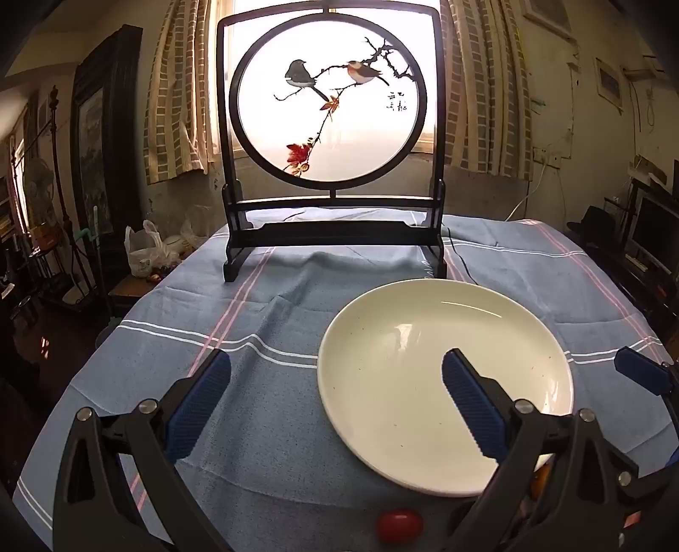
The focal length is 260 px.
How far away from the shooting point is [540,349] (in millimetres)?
214

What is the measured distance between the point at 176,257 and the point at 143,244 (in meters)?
0.173

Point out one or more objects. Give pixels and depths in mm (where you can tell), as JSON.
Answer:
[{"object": "empty white plate", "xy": [437, 384]}, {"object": "white plastic bag", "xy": [147, 250], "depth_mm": 906}, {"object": "red fruit", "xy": [399, 526]}, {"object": "round bird painting", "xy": [330, 105], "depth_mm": 324}]

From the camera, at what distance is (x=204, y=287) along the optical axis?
370 millimetres

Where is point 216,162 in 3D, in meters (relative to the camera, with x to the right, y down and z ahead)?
(-0.561, -0.550, 1.049)

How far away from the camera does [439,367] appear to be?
23.3 centimetres

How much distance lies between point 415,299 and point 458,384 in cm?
21.8

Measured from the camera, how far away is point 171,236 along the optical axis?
1.145 meters

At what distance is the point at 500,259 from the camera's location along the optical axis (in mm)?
432

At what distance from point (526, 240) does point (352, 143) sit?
1.534 ft

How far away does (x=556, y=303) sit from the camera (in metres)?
0.306

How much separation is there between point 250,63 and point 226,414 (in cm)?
44.7

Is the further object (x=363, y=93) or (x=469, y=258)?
(x=469, y=258)

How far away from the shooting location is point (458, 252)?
45.7 centimetres

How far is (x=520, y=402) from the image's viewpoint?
6.3cm

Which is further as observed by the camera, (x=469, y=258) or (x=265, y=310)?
(x=469, y=258)

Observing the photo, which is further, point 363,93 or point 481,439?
point 363,93

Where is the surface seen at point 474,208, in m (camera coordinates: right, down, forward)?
(0.621, -0.318, 1.020)
